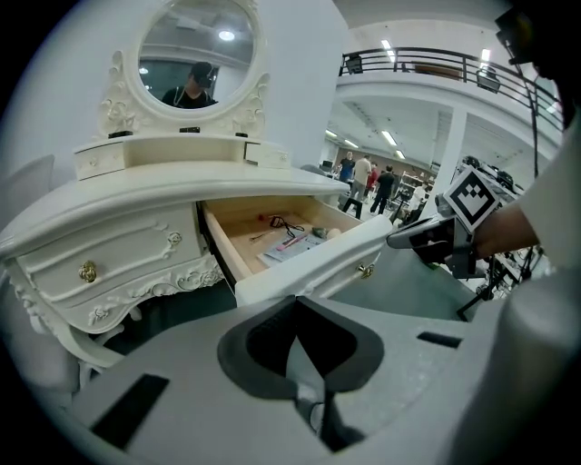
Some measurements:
Question: Between pixel (x=388, y=119) and pixel (x=290, y=118), how far is it (inches)?
Answer: Around 151.0 in.

Question: Between pixel (x=233, y=320) and pixel (x=333, y=157), how far is it (inches)?
Answer: Around 251.7 in.

Question: Between pixel (x=264, y=103) and pixel (x=399, y=134), how far is it (inches)?
Answer: Around 188.6 in.

Question: ok so pixel (x=290, y=118) and pixel (x=264, y=103), which one is further away from the camera in this shot
Answer: Pixel (x=290, y=118) sits farther back.

Question: Please tell me whether pixel (x=388, y=119) or pixel (x=399, y=134) is farther from the camera.
Answer: Pixel (x=399, y=134) lies farther out.

Question: Pixel (x=333, y=157) farther than pixel (x=233, y=320) by (inches)?
Answer: 207.2 in.

Question: Checking: how far is pixel (x=209, y=330) from my camera right now (inches)?
Answer: Pixel (x=209, y=330) sits about 2.2 in away.

